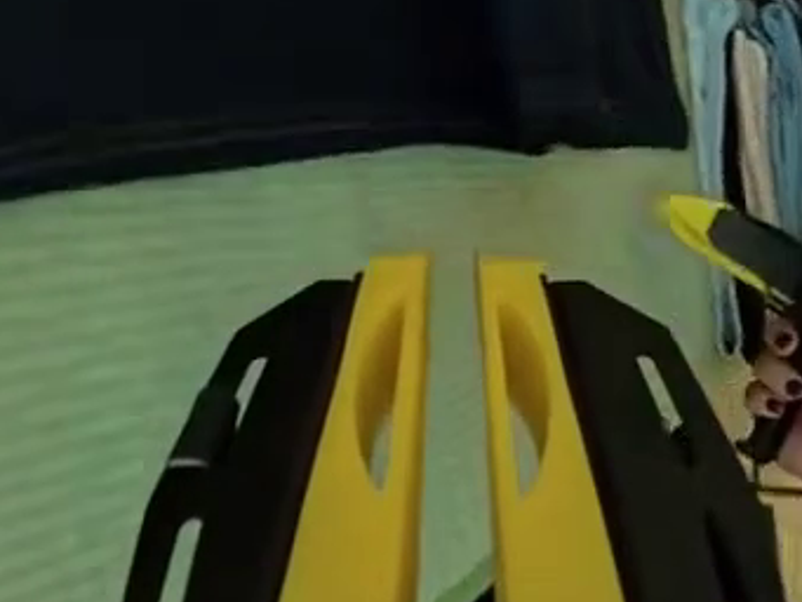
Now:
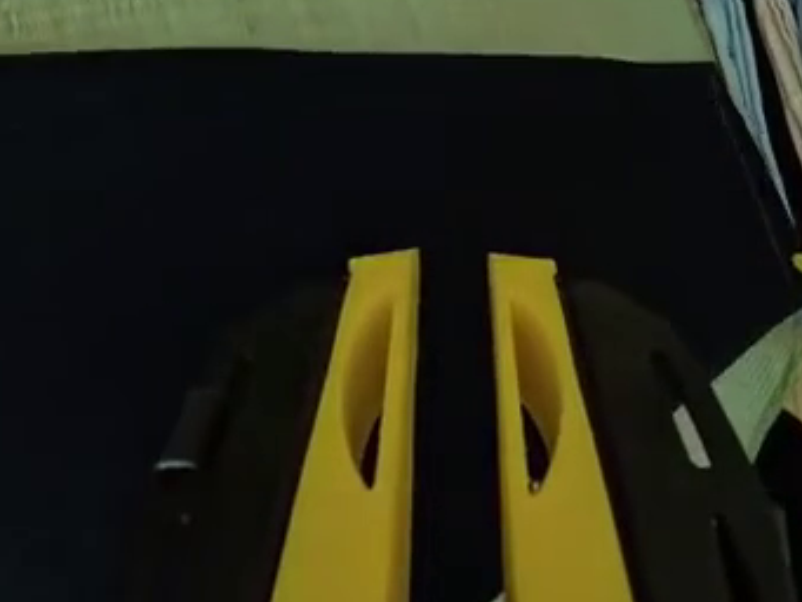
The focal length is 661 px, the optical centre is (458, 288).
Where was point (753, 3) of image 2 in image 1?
[733, 51]
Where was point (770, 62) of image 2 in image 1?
[737, 106]
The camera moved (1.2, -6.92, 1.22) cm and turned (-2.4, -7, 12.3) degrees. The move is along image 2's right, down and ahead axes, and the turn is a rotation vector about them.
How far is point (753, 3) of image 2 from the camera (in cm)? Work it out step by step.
Same point in image 1: (733, 51)
Lens distortion: too large to triangulate
Depth by eye ≈ 68.8 cm
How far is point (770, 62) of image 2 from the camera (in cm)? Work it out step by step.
Same point in image 1: (737, 106)
Lens distortion: too large to triangulate
Depth by eye ≈ 69.5 cm
